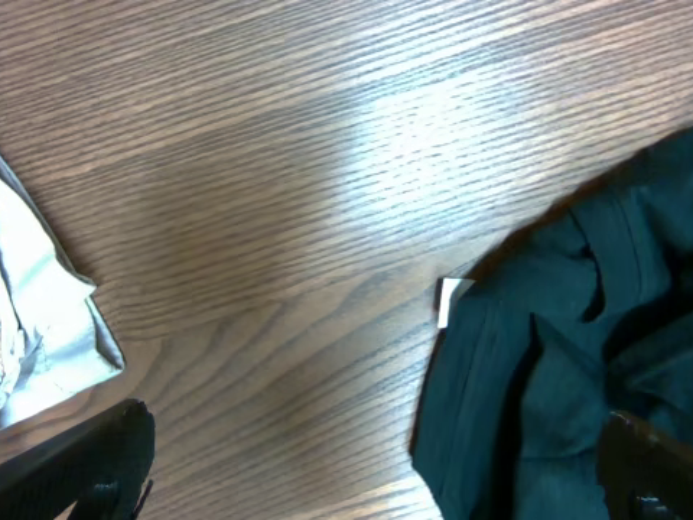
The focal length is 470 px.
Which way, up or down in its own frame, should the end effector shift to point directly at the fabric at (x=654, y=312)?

Down.

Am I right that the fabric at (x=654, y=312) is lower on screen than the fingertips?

No.

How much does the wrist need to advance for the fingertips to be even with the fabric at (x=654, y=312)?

Around 13.0 cm.

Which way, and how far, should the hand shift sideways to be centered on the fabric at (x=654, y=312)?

14.0 cm to the right.

